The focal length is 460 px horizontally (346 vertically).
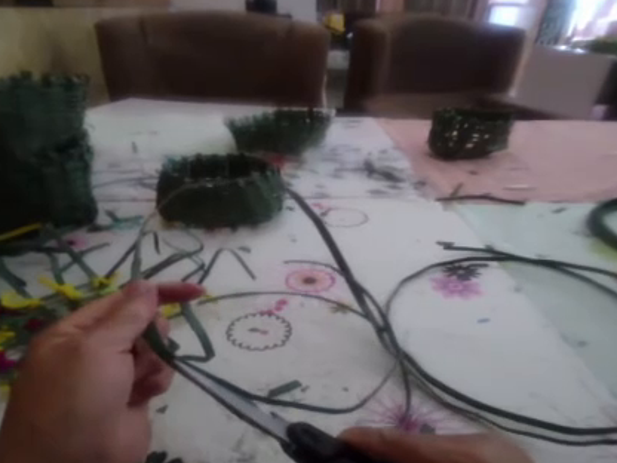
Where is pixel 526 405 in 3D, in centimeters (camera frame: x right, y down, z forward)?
(15.8, 16.6, 32.8)

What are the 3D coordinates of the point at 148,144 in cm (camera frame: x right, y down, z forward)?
(-31.1, -22.5, 91.3)

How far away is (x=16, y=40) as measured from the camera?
1244 millimetres

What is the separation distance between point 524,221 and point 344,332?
37.7cm

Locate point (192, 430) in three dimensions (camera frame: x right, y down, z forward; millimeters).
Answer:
(-79, 179, 315)

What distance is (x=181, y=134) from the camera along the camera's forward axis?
953 millimetres

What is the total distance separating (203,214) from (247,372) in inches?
11.23

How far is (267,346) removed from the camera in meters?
0.39

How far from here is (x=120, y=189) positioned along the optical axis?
72.0 centimetres

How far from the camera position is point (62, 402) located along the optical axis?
19.2cm

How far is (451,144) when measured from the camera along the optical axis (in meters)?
0.87

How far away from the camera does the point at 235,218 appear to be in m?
0.59

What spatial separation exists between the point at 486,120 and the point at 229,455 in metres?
0.82

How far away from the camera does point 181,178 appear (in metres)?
0.55

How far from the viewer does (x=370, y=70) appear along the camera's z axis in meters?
1.63
